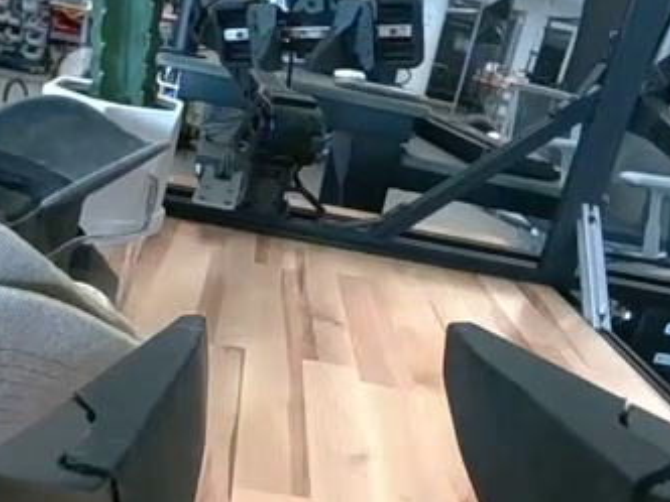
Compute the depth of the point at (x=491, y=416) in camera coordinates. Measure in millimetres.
Approximately 92 millimetres.

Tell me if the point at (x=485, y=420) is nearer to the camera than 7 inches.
Yes

